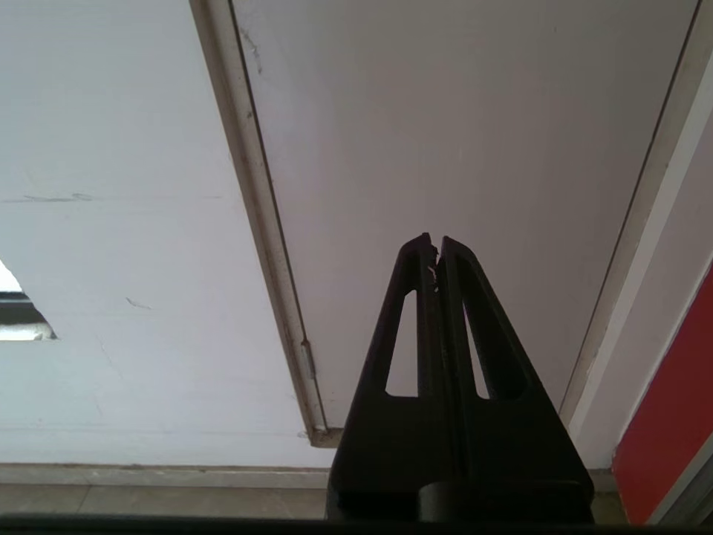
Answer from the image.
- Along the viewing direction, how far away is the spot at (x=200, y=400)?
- 1.186 metres.
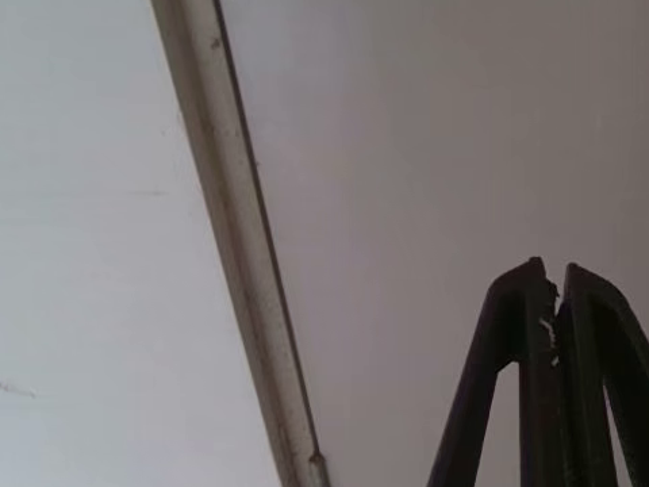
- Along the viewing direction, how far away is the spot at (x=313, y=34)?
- 0.700 metres.
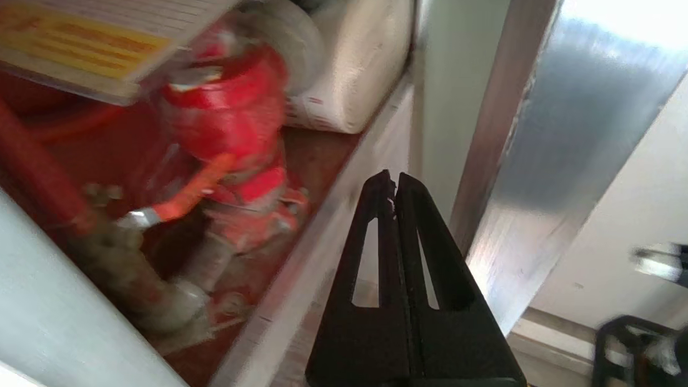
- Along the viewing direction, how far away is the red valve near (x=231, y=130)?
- 0.302 metres.
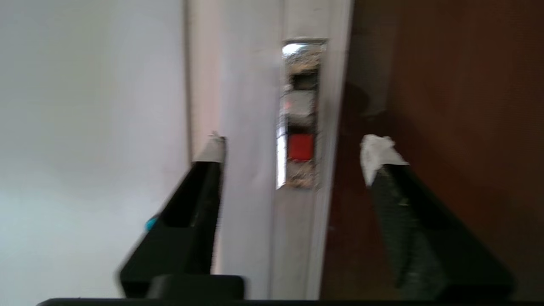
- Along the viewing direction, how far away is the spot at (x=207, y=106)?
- 0.393 metres.
